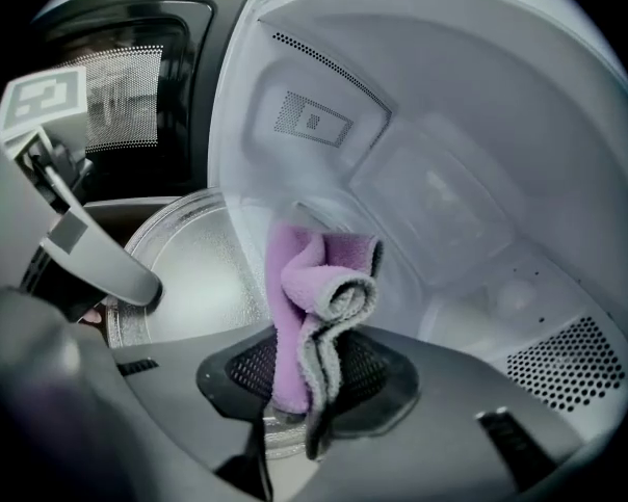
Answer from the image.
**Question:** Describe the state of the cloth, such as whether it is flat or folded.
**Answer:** Folded and bunched up

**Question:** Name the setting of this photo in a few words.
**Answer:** Inside a microwave oven

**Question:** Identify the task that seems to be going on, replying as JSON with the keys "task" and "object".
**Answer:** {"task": "wiping the inside of a microwave", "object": "purple and grey cloth"}

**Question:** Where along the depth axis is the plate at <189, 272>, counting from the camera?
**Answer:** 10.7 centimetres

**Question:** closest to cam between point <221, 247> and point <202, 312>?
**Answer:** point <202, 312>

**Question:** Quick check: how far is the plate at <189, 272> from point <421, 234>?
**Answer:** 32.5 centimetres

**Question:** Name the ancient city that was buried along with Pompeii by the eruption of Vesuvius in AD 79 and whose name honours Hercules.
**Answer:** Herculaneum

